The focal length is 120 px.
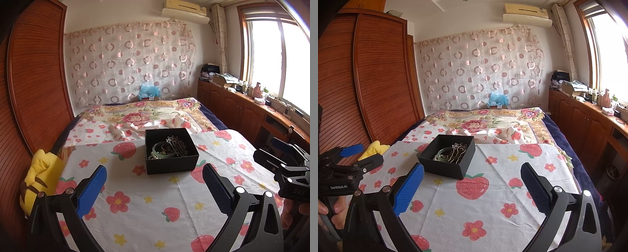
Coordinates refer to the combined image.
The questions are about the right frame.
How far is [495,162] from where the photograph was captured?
12.90 inches

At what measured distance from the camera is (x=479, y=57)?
1.757 meters

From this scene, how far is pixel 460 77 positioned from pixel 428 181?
2008 mm

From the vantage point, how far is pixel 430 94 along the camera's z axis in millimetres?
2198

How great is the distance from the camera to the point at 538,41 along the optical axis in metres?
1.390

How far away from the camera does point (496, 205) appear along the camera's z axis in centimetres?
21.1

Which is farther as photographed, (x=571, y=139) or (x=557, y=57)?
(x=557, y=57)

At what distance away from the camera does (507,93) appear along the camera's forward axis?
1990 millimetres

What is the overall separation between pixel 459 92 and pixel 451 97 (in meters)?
0.179

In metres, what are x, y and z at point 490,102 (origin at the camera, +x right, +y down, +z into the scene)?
(0.323, -0.497, 2.055)

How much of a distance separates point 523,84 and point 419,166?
2138mm

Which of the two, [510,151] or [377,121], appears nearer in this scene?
[510,151]

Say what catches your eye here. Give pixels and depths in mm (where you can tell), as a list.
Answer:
- wooden wardrobe (366, 87)
- black open box (444, 165): 273 mm
- yellow plush toy (374, 148): 527 mm
- pale green bangle (444, 154)

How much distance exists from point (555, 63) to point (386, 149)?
2601 millimetres

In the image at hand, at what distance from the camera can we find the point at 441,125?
1250mm

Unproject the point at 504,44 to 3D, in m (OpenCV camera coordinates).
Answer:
(0.542, -1.453, 1.567)

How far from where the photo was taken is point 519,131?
799mm

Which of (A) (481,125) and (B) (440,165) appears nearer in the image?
(B) (440,165)
